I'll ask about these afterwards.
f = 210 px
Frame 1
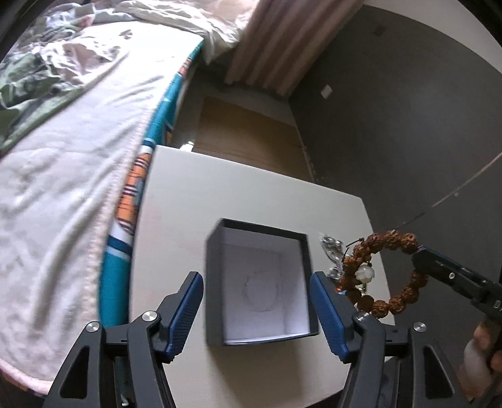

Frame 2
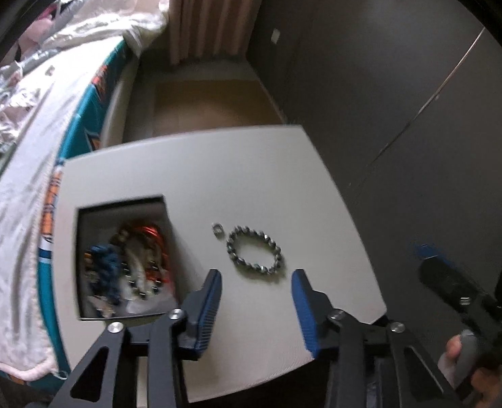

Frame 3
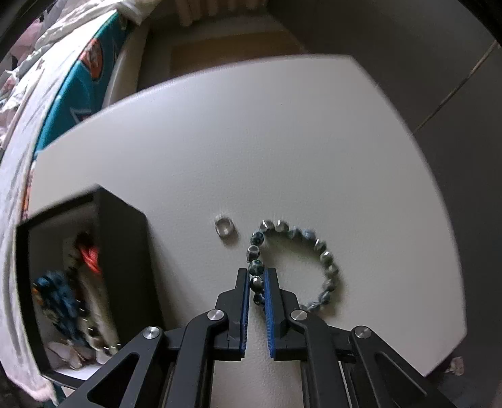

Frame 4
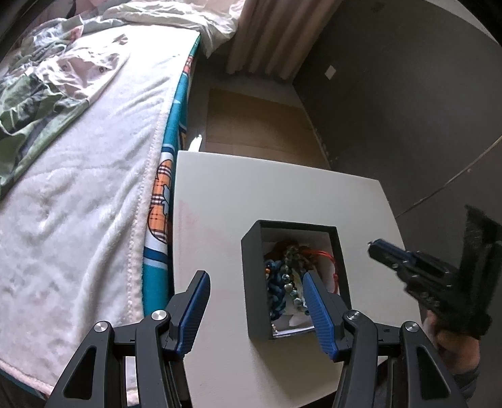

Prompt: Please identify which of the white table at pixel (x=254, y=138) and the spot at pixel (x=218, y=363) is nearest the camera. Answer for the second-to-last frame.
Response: spot at pixel (x=218, y=363)

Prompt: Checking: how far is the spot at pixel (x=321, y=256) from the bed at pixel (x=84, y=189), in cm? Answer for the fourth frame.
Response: 31.0

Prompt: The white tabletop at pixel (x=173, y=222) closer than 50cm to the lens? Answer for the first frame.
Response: Yes.

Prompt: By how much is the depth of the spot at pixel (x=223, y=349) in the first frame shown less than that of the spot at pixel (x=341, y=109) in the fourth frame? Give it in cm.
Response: 86.3

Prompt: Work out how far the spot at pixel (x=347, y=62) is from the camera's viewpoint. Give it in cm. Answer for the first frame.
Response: 102.0

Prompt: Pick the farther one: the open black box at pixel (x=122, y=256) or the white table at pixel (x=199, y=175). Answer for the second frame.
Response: white table

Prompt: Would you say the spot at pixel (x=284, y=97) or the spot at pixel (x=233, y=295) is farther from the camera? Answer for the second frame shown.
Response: spot at pixel (x=284, y=97)

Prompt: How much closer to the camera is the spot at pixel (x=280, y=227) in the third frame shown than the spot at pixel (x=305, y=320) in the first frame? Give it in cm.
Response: 5.5

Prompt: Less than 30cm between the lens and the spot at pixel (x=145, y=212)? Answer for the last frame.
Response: Yes.

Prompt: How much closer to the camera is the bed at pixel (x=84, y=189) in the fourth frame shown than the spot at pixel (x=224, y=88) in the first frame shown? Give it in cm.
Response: 111.8

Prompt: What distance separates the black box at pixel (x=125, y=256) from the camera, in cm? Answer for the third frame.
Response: 9.8

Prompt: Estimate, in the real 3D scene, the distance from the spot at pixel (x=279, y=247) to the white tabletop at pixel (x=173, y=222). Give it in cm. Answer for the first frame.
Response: 13.1

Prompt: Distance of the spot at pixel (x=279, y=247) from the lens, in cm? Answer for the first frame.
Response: 24.9

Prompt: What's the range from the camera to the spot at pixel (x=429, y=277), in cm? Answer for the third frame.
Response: 12.1

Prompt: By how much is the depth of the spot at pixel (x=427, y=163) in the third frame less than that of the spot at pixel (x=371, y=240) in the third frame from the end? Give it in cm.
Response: 22.4

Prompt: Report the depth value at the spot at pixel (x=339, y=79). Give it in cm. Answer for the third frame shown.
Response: 18.3

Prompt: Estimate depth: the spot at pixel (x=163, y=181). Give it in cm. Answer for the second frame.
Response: 26.5

